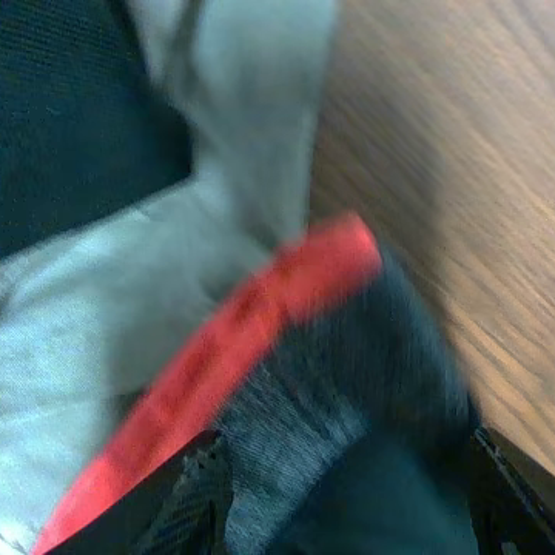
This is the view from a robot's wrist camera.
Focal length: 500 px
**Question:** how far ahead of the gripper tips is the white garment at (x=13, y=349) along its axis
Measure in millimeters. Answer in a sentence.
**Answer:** Measured along the approach axis, the fingertips are short of the white garment at (x=13, y=349) by 29 mm.

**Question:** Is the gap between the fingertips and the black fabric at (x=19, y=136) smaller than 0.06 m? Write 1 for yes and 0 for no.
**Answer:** 0

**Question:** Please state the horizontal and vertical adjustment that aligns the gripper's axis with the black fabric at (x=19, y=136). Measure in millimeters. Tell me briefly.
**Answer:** Go 53 mm to the left and 57 mm up.

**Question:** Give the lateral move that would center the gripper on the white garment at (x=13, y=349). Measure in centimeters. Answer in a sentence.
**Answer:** For the fingers to line up with the white garment at (x=13, y=349), the hand should shift 8.0 cm to the left.

